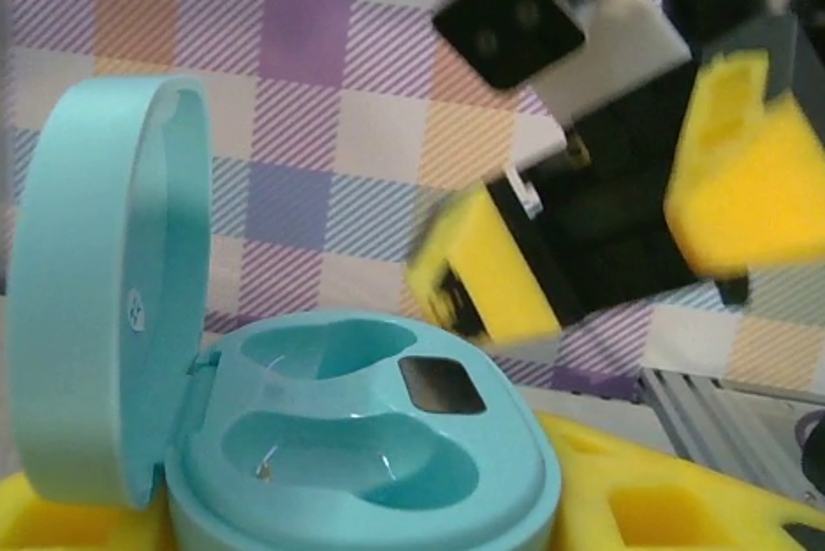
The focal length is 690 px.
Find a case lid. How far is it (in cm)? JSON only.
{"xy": [111, 245], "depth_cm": 5.4}
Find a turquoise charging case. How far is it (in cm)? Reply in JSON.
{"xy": [350, 460], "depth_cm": 7.0}
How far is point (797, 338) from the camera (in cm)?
71.0
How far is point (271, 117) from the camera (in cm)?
71.7
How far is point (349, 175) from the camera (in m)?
0.724
